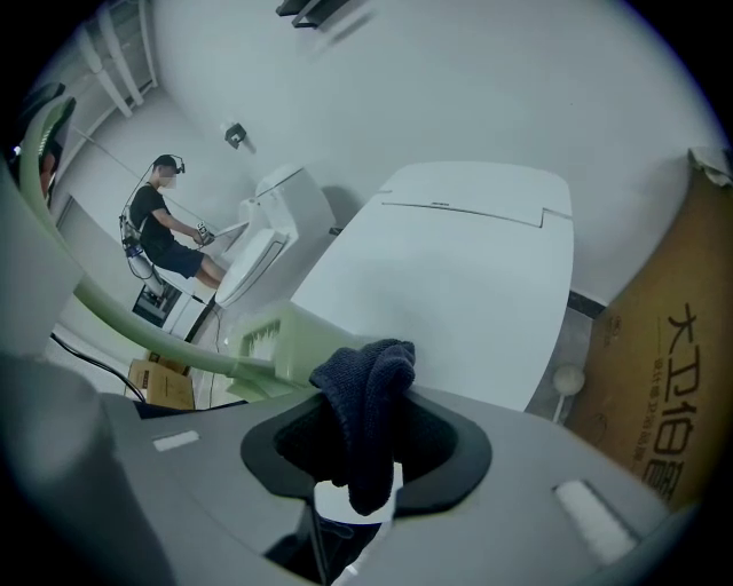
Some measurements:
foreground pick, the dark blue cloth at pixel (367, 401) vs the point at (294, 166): the dark blue cloth at pixel (367, 401)
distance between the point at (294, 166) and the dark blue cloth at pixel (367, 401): 88 cm
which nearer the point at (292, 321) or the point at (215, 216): the point at (292, 321)
